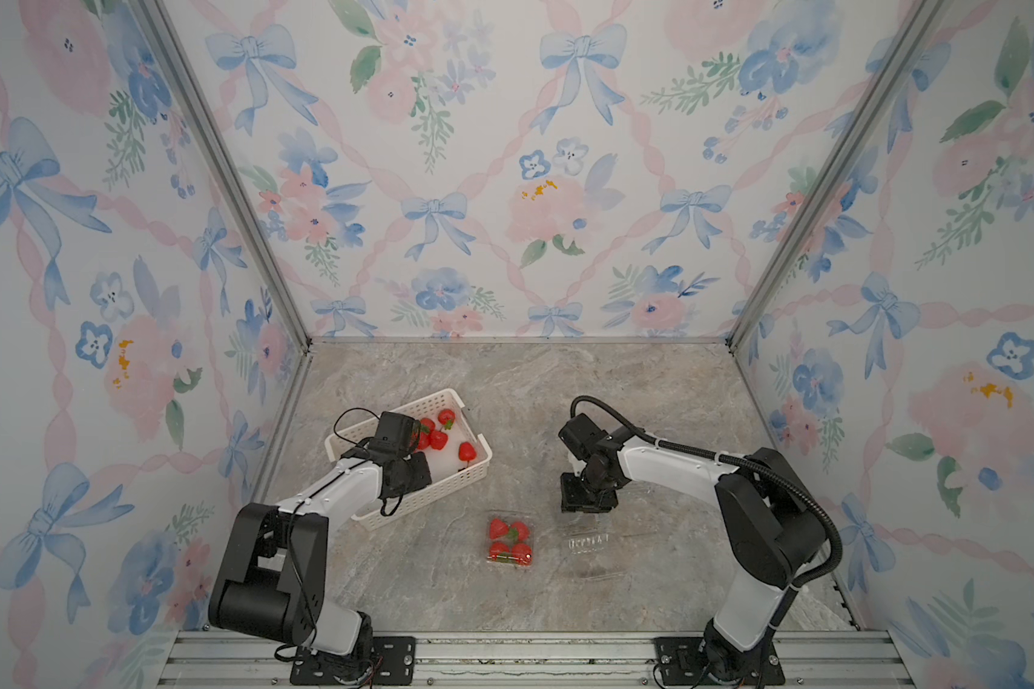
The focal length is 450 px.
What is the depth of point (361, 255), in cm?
106.7
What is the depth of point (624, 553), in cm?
88.0
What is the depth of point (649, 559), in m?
0.871
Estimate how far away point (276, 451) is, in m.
1.040
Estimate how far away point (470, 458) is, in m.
1.000
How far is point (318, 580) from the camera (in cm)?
46.8
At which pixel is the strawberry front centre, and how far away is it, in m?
(522, 553), 0.838 m
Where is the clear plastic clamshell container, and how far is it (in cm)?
(511, 541), 87.1 cm
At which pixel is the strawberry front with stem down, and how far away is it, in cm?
(500, 551), 84.3 cm
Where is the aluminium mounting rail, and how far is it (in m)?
(445, 662), 0.772 m
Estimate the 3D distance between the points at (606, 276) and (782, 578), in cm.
79.4
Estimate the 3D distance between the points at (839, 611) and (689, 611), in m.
0.272
